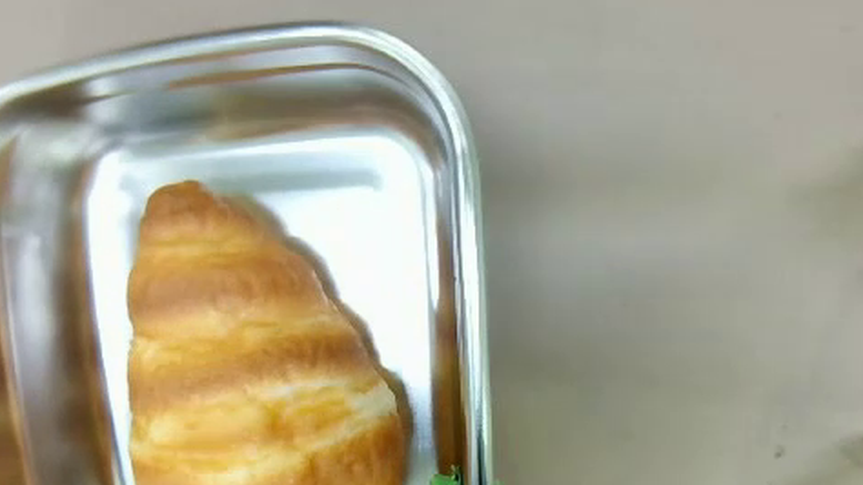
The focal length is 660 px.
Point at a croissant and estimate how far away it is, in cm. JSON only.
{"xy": [268, 445], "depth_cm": 13.8}
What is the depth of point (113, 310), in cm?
17.5
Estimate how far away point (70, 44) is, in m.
0.199
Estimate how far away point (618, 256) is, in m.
0.209
